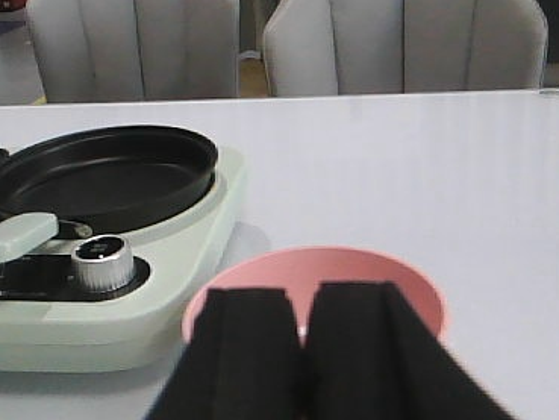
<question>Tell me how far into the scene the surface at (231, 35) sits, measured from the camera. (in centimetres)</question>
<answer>169.2</answer>
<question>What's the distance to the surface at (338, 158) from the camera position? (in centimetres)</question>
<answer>72.2</answer>
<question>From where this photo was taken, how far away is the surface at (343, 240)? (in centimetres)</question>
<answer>57.2</answer>
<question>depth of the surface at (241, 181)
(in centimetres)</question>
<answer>55.0</answer>
